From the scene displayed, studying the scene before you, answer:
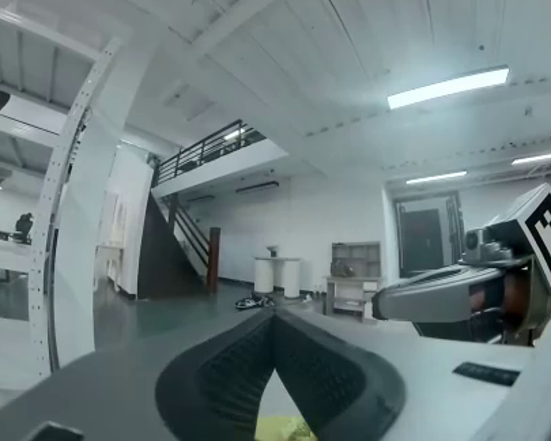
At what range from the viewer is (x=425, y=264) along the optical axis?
220.15 inches

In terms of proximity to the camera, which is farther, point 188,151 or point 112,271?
point 188,151

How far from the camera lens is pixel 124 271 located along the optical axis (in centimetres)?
286.1

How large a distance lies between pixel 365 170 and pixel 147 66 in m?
3.731

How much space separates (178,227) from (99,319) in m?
3.683

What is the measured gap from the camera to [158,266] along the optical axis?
3.605 m

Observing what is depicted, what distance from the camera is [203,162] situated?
537.5 cm

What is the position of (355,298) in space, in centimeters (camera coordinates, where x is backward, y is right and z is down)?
(-337.2, 139.1, 138.6)

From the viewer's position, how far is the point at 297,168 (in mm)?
4131

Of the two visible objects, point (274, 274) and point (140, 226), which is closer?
point (140, 226)

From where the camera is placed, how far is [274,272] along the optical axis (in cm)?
440.7

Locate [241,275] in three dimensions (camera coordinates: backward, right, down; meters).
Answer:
(-4.895, -0.821, 1.343)

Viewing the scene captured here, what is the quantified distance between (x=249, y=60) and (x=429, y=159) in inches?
148.41

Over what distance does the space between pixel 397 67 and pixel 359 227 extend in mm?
2645

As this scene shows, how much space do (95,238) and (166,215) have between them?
544.9cm

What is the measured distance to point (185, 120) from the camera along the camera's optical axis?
7130 millimetres

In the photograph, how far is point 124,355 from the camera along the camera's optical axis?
119.7cm

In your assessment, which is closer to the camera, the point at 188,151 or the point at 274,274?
the point at 274,274

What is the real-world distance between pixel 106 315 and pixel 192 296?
5.233ft

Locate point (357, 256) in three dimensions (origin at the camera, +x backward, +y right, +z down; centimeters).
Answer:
(-351.8, 145.3, 66.0)

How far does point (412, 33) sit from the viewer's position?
3.756 feet

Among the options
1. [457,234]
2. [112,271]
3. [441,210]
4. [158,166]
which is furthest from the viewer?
[158,166]

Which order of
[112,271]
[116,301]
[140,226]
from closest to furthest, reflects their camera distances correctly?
[116,301] → [140,226] → [112,271]
